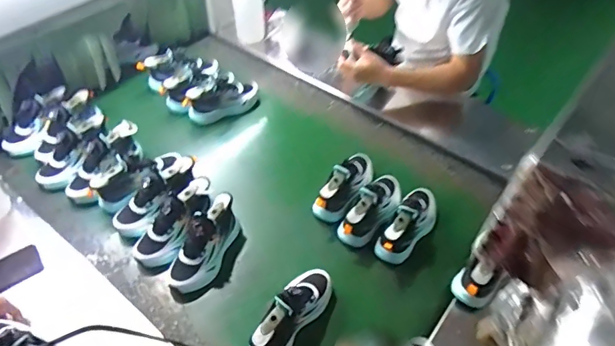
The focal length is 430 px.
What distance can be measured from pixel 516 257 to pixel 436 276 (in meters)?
0.654

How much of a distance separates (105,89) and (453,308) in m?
1.098

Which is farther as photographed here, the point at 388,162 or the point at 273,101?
the point at 273,101

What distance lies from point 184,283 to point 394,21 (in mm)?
1069

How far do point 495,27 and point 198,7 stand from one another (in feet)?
2.950

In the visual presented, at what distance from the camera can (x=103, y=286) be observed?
3.359 feet

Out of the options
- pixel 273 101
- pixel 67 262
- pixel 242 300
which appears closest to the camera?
pixel 242 300

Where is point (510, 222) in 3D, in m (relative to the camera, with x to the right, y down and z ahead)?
(0.125, 0.031, 0.267)

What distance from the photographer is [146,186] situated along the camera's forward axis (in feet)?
3.068

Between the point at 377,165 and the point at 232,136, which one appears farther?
the point at 232,136

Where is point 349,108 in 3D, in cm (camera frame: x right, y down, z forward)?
(12.5, -19.0, 127.8)

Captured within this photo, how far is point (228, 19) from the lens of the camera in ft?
4.922

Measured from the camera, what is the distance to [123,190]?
3.226 feet

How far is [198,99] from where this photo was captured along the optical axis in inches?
46.47

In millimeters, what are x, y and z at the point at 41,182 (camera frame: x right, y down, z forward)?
(-643, 22, 1051)

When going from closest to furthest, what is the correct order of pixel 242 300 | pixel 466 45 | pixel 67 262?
1. pixel 242 300
2. pixel 67 262
3. pixel 466 45

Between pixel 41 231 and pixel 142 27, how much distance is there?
0.666 metres

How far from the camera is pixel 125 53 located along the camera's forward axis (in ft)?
4.483

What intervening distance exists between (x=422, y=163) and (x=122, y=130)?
2.483ft

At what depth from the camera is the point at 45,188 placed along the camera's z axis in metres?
1.057

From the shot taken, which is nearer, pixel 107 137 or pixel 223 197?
pixel 223 197

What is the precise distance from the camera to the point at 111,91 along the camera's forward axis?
1.286m

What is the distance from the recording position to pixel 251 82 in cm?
126.1
